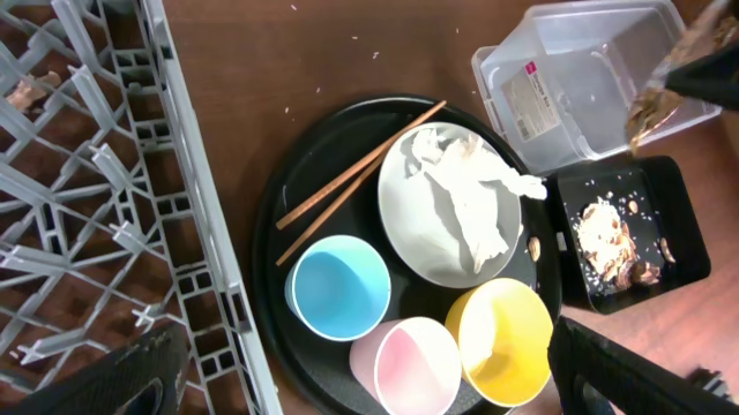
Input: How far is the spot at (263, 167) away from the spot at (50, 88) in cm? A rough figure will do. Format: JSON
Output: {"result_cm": 18}
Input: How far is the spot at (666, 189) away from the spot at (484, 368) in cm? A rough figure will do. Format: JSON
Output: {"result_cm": 43}
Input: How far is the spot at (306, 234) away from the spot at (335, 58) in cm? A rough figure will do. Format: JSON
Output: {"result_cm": 21}
